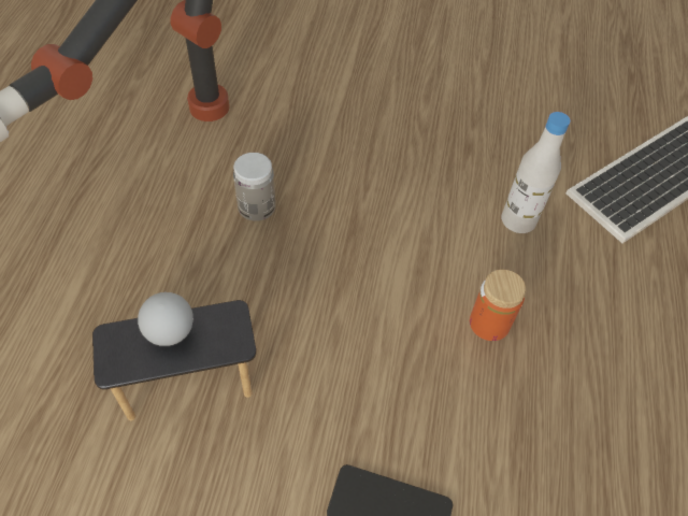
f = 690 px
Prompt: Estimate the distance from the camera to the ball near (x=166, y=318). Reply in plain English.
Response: 0.829 meters.

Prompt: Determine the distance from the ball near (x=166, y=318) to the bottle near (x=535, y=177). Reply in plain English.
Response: Just about 0.581 meters.

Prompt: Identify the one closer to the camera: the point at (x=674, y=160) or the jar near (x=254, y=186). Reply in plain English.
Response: It's the jar near (x=254, y=186).

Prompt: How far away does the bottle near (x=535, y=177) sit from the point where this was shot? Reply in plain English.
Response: About 1.045 meters from the camera.

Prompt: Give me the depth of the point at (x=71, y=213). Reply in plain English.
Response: It's 1.141 meters away.

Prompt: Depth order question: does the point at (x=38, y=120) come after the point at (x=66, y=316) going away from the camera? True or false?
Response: True.

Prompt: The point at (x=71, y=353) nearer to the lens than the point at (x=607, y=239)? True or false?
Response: True.

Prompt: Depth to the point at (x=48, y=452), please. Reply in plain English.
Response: 0.916 meters, roughly.

